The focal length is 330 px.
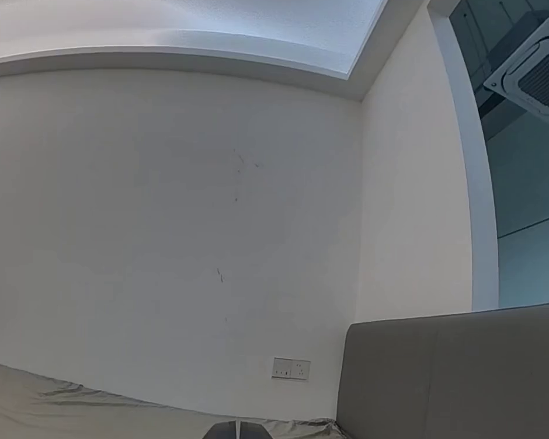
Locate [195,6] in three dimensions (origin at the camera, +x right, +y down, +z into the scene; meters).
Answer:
(-0.467, -1.424, 1.879)

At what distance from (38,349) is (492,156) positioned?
7.63 m

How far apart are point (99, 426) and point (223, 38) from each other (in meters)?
2.15

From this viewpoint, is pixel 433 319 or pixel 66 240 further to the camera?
pixel 66 240

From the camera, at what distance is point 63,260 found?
4.646 ft

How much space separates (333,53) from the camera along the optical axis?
2.01m

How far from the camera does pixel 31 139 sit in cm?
161.0

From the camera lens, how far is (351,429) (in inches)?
44.20

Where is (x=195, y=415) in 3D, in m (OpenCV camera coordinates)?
(-0.329, 0.829, 1.207)

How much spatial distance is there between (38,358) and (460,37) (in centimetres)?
469.7

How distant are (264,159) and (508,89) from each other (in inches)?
107.86

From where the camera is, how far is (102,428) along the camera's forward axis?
80.9 cm

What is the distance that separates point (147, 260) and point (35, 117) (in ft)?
4.07

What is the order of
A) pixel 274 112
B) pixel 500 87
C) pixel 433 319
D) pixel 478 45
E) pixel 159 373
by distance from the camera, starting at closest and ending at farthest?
pixel 433 319, pixel 159 373, pixel 274 112, pixel 500 87, pixel 478 45

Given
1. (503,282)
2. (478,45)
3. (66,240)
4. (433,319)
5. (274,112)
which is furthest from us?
(503,282)

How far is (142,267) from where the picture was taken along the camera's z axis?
4.836 feet

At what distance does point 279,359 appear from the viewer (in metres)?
1.43

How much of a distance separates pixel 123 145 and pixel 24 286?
91.8 cm

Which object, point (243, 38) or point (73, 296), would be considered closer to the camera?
point (73, 296)

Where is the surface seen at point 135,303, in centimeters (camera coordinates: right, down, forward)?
(-64.6, 37.9, 141.1)

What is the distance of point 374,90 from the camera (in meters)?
1.82

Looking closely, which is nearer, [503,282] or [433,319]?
[433,319]

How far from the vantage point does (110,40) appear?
1.82m
